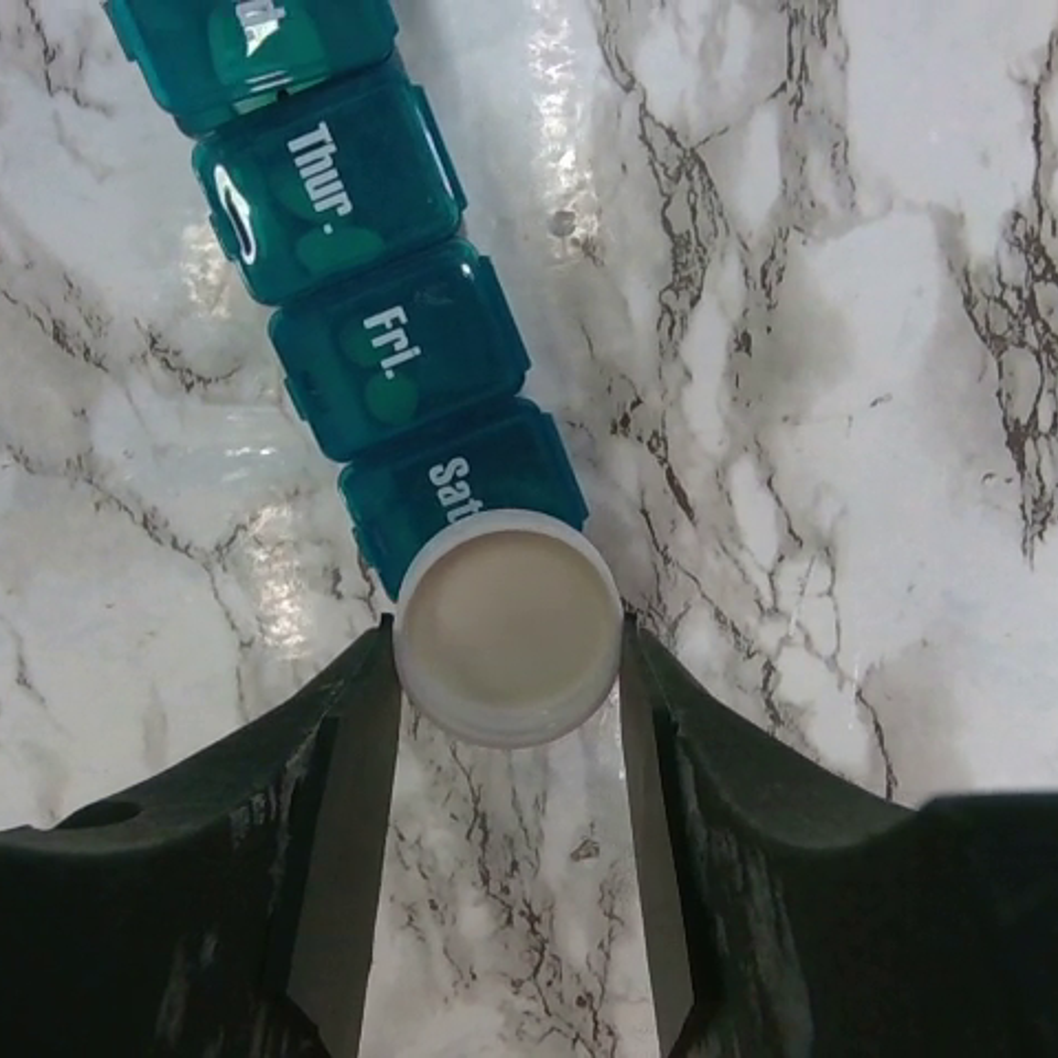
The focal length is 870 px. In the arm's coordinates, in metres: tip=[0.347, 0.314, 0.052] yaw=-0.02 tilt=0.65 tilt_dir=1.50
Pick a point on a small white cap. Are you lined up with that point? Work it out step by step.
Small white cap: pixel (508, 629)
Where the gripper would land if lowered vertically: (510, 648)
Error right in the picture ≈ 0.000 m
Error up in the picture ≈ 0.004 m
Picture right, in the arm's axes = (cos(yaw), sin(yaw)) = (cos(-0.02), sin(-0.02)) = (1.000, -0.020)
Picture up, in the arm's axes = (-sin(yaw), cos(yaw)) = (0.020, 1.000)
Move = error right × picture right + error up × picture up = 0.000 × (1.000, -0.020) + 0.004 × (0.020, 1.000) = (0.000, 0.004) m
Goal = tip + move = (0.347, 0.314) + (0.000, 0.004) = (0.347, 0.318) m
Distance to move = √(0.000² + 0.004²) = 0.004 m
Lined up (within 0.02 m)? 0.004 < 0.02, so yes
